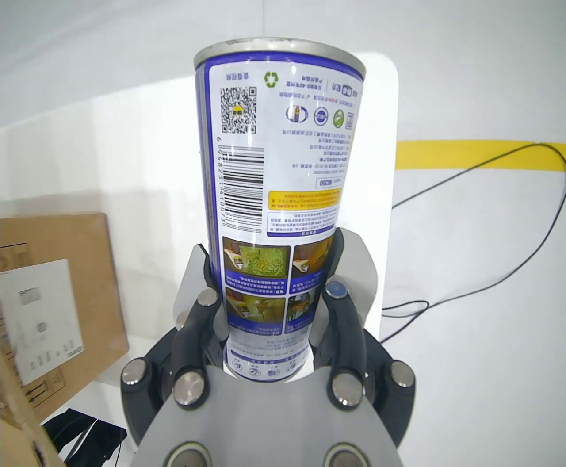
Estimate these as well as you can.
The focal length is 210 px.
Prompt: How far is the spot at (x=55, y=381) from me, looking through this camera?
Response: 24.8 cm

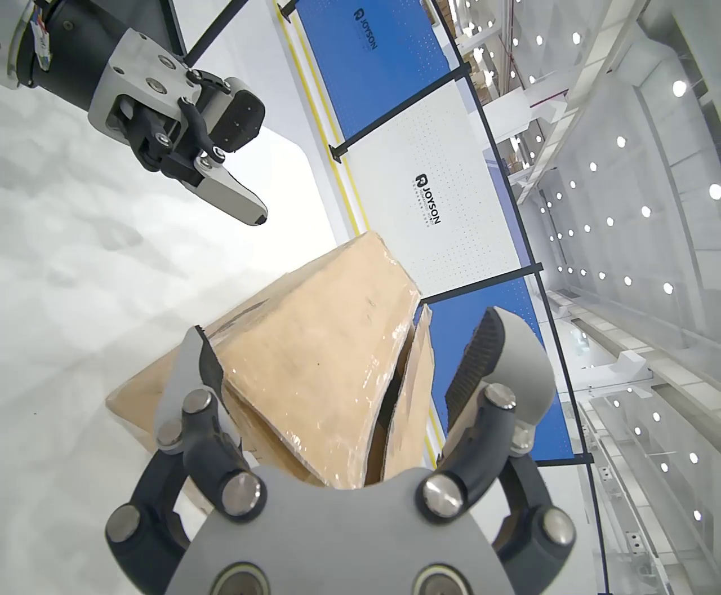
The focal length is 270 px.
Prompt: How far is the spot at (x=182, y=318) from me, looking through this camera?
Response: 29.4 cm

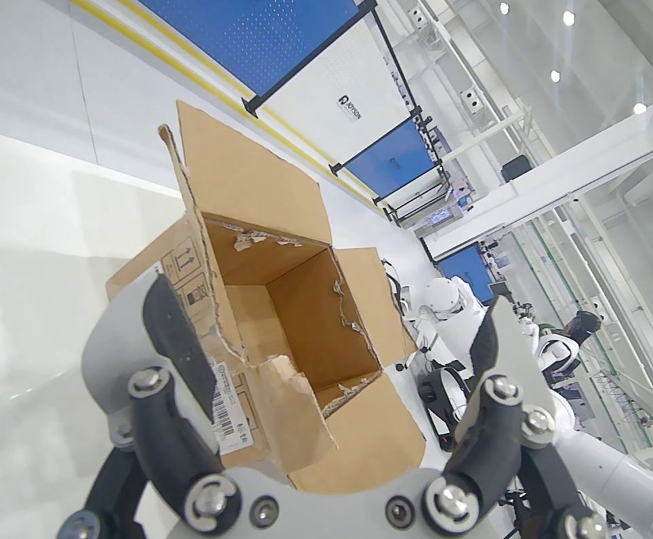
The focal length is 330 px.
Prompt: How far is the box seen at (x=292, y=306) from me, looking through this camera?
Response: 60.2 cm

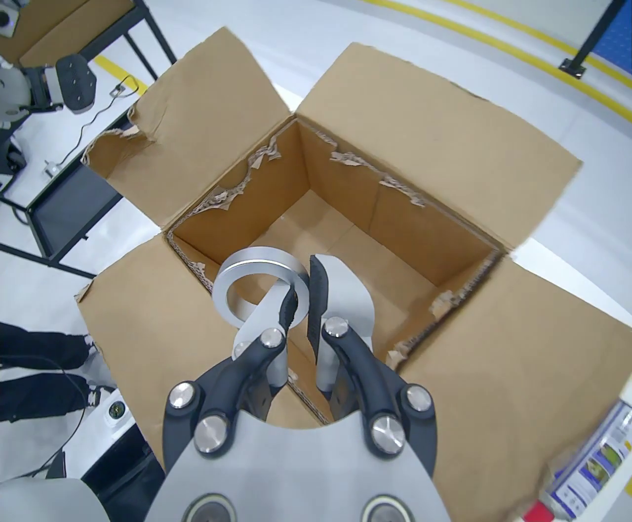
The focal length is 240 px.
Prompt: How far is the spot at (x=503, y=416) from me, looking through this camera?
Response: 17.5 cm

